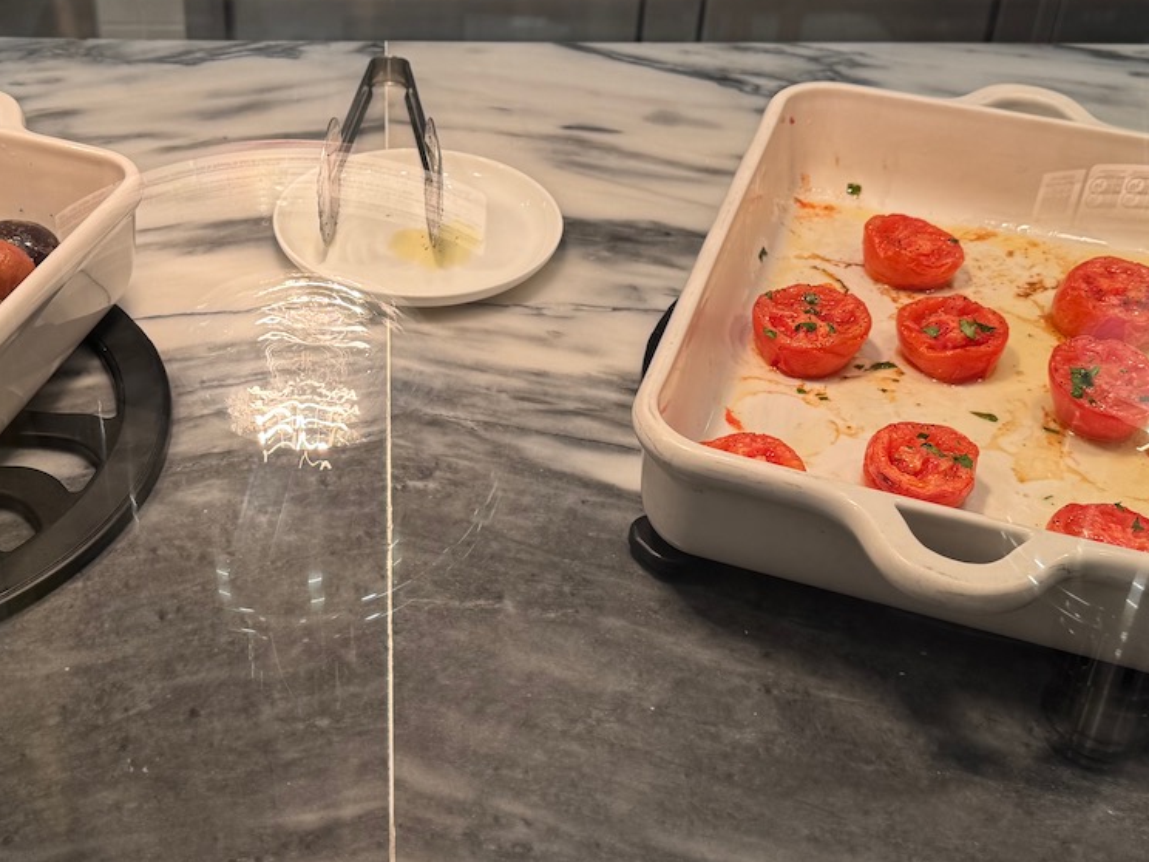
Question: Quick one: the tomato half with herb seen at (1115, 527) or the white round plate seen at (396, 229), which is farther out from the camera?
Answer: the white round plate

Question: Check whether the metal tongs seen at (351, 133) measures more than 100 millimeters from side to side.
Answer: nope

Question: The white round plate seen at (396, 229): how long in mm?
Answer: approx. 152 millimeters

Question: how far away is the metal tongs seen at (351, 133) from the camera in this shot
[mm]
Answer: approx. 1188 millimeters

